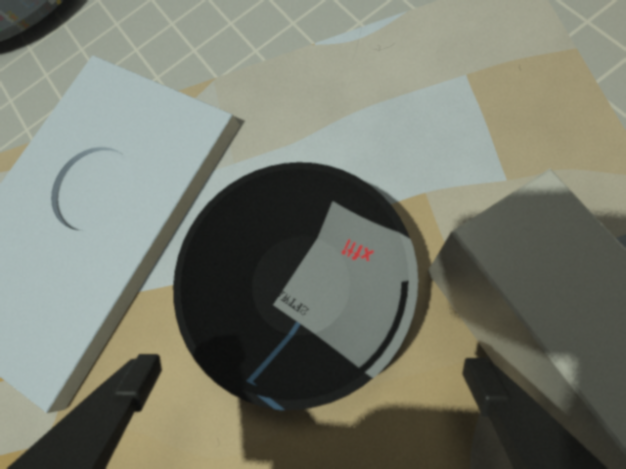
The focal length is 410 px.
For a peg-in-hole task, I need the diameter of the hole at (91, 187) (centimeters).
4.5 cm
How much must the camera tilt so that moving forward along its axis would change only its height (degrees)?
18°
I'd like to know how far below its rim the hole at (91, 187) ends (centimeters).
0.4 cm
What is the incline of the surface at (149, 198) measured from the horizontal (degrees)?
0°
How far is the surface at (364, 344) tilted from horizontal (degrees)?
43°
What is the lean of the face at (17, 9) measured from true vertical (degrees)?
90°
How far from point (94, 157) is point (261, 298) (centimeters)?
11.7 cm
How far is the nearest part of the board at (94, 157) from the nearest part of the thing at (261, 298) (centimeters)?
2.7 cm
